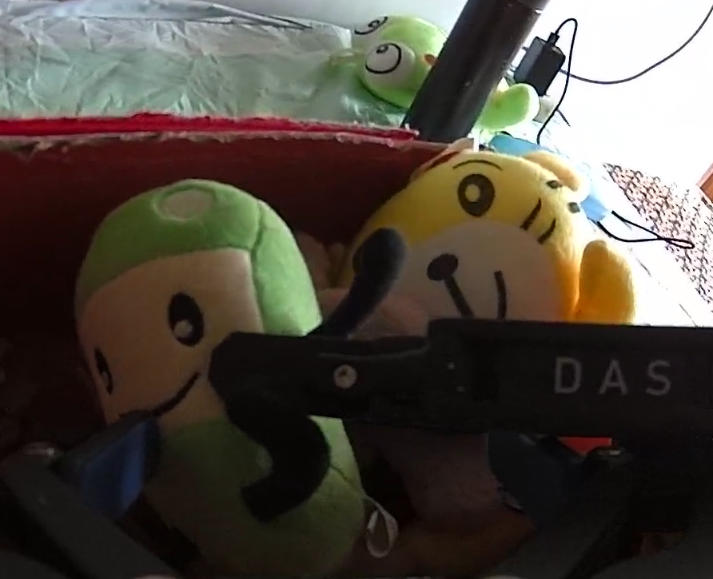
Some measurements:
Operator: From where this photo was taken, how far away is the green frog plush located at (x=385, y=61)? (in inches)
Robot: It's 21.2in away.
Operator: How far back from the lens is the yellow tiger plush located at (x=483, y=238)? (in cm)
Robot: The depth is 23.4cm.
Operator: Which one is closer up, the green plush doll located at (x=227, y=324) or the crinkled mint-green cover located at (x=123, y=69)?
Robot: Looks like the green plush doll.
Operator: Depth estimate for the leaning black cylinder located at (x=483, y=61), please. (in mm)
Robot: It's 462mm away.
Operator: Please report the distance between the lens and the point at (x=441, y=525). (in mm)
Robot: Around 189mm.
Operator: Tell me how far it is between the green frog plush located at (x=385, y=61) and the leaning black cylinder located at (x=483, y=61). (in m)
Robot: Around 0.112m.
